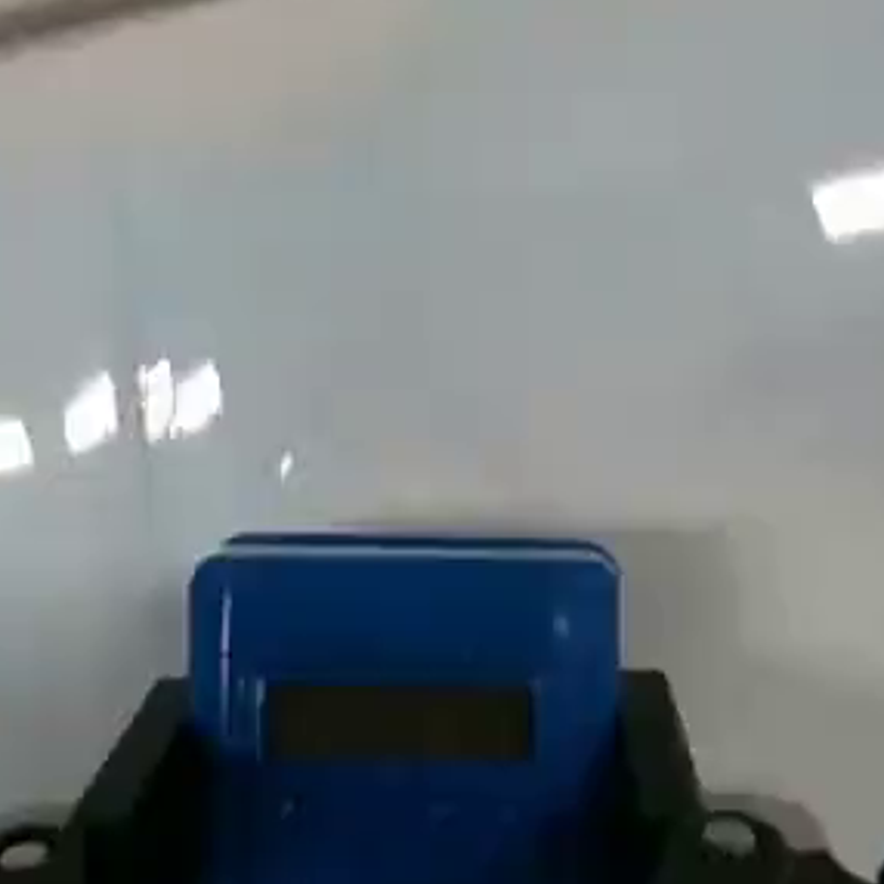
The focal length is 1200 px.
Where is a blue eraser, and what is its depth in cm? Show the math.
Location: (403, 737)
Endpoints: (216, 781), (599, 784)
Size in pixels = √((599 - 216)² + (784 - 781)²) = 383 px
True size ≈ 4.1 cm
Distance = focal length × true size / size in pixels = 1200 × 4.1 / 383 = 12.8 cm
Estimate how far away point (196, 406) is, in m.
0.19
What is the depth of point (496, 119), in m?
0.19
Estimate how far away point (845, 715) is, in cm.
17.3
